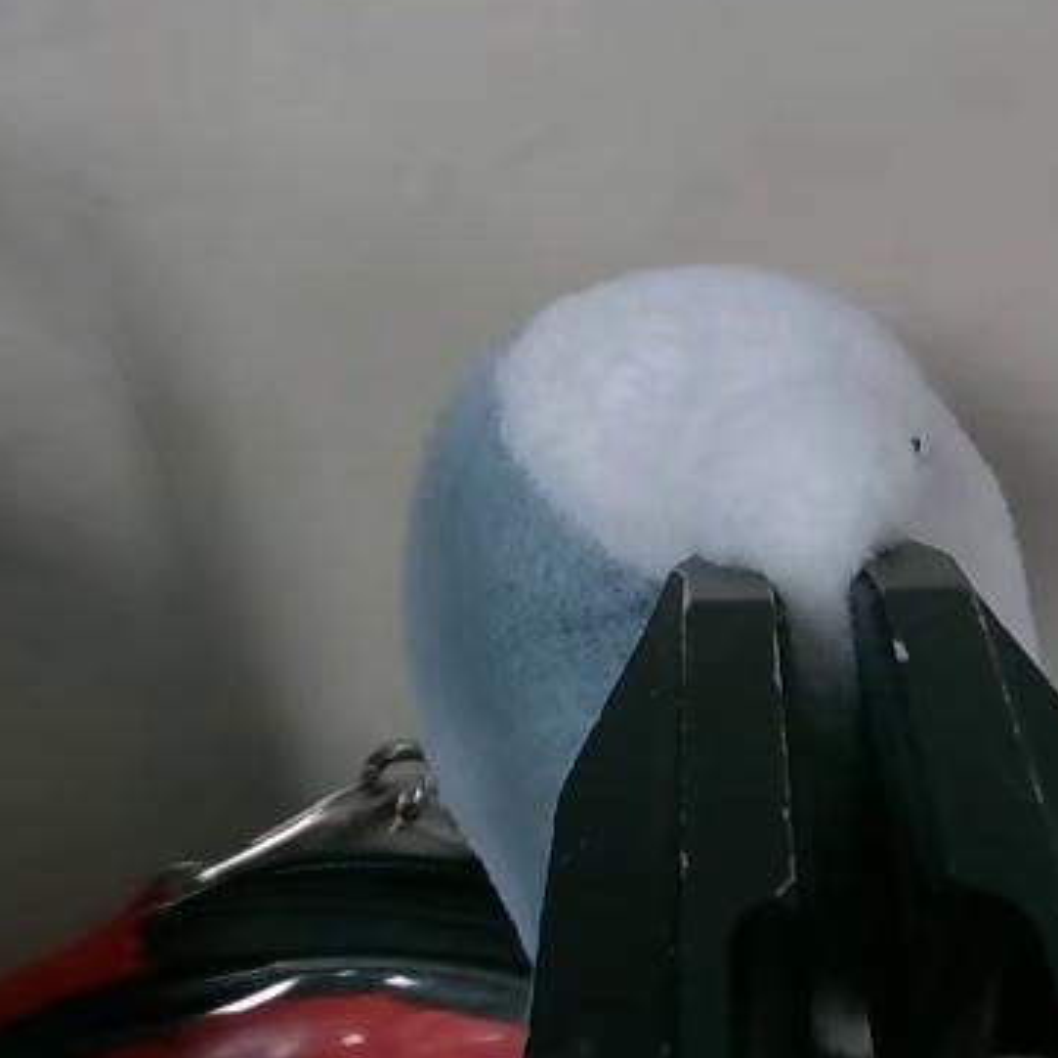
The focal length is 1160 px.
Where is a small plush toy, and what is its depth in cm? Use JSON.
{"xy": [722, 414], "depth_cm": 10.0}
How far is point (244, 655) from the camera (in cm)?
17.3
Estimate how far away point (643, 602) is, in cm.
9.5
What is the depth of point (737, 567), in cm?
9.1
